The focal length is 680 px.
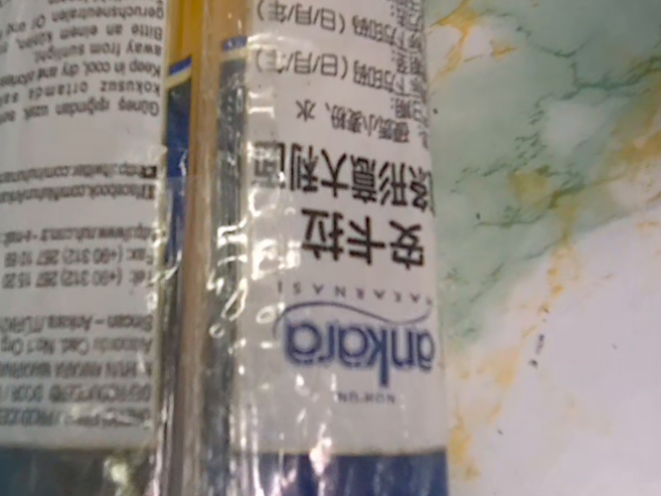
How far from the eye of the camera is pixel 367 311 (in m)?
0.106

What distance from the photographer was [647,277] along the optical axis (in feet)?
0.490

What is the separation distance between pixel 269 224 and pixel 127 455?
3.7cm

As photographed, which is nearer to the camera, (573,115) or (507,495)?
(507,495)

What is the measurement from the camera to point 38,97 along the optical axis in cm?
10.0

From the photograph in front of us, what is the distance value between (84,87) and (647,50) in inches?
4.93

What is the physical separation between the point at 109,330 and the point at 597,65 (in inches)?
4.73

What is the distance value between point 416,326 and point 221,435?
1.37 inches

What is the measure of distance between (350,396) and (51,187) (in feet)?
0.176

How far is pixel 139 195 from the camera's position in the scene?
9.8 cm

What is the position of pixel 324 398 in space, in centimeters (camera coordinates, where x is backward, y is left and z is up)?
(-10.0, 0.1, -2.0)

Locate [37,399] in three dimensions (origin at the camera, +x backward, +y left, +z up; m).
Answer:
(-0.092, 0.042, -0.020)

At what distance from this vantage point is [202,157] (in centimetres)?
10.1

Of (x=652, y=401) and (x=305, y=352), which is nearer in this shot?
(x=305, y=352)

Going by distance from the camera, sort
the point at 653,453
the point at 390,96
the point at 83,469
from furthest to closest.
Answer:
the point at 653,453 → the point at 390,96 → the point at 83,469

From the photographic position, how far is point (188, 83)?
0.335 feet

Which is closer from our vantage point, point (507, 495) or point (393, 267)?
point (393, 267)

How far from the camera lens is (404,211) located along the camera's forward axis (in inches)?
4.44

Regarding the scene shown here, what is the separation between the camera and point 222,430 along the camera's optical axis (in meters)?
0.096

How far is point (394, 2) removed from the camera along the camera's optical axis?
119mm

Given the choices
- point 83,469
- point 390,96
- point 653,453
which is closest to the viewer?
point 83,469

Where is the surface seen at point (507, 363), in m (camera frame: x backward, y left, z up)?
(-0.139, -0.033, -0.021)

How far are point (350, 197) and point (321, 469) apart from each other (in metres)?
0.038
